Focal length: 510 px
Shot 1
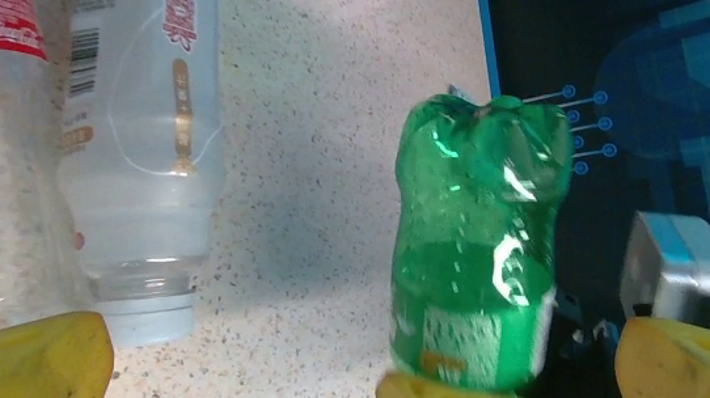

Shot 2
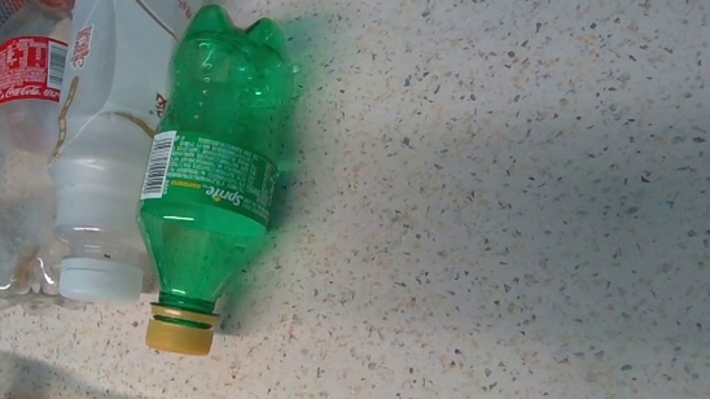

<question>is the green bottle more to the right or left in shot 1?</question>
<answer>right</answer>
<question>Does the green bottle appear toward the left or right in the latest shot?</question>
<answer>left</answer>
